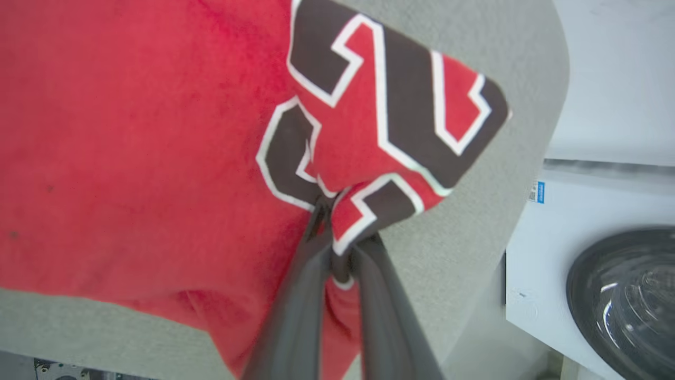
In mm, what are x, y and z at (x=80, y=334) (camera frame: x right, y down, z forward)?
(-137, 79, 130)

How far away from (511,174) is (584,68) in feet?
1.61

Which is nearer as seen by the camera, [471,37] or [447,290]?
[471,37]

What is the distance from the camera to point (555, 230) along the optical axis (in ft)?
2.56

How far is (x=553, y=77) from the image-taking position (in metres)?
0.28

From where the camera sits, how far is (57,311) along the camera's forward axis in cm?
12.2

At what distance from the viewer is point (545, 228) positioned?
809 mm

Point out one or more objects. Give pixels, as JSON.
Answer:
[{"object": "white washing machine", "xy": [622, 295]}]

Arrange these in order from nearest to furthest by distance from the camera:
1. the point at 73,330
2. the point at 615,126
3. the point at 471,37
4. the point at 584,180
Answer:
the point at 73,330 < the point at 471,37 < the point at 615,126 < the point at 584,180

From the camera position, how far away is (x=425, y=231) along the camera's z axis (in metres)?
0.21

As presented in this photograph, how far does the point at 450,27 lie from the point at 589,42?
0.52 m

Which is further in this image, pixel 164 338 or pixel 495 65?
pixel 495 65

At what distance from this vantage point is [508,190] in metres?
0.26

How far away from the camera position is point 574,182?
28.82 inches

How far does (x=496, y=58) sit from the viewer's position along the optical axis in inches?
8.60

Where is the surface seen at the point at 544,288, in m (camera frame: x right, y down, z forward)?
(0.650, 0.318, 0.779)

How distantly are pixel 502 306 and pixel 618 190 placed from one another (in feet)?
1.65

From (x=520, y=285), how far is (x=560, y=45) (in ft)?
2.73
